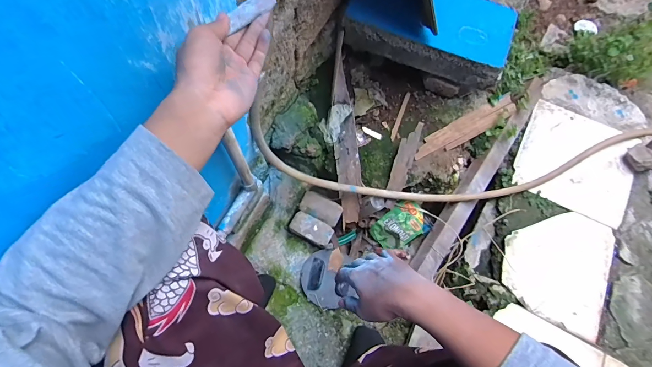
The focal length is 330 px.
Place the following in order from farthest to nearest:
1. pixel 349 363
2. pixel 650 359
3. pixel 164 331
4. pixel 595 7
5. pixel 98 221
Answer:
1. pixel 595 7
2. pixel 650 359
3. pixel 349 363
4. pixel 164 331
5. pixel 98 221

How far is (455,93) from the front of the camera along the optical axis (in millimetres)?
861

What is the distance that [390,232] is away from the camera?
2.834ft

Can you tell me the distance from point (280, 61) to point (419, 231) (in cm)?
52.1

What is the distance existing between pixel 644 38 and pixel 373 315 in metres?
1.10

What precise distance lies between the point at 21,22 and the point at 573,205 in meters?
1.04

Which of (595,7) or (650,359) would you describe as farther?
(595,7)

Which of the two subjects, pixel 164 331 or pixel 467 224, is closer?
pixel 164 331

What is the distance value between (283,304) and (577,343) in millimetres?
644

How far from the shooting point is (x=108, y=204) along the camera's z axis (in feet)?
0.83

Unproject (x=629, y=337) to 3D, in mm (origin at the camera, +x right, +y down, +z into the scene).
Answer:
(665, 337, 725)

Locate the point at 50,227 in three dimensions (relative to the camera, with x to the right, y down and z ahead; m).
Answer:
(-0.206, 0.033, 0.248)

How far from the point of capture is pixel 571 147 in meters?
0.89

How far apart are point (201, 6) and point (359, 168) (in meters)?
0.57

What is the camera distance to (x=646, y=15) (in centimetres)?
105.3

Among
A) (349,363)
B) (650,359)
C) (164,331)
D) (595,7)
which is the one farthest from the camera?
(595,7)

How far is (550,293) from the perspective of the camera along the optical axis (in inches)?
29.44

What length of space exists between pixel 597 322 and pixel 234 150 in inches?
33.54

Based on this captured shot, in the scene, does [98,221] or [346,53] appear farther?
[346,53]

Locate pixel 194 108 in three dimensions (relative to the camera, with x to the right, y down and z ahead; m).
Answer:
(-0.107, -0.060, 0.268)

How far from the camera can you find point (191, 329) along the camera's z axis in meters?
0.33

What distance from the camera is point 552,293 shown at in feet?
2.45

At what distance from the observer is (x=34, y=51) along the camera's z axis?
21.0 centimetres
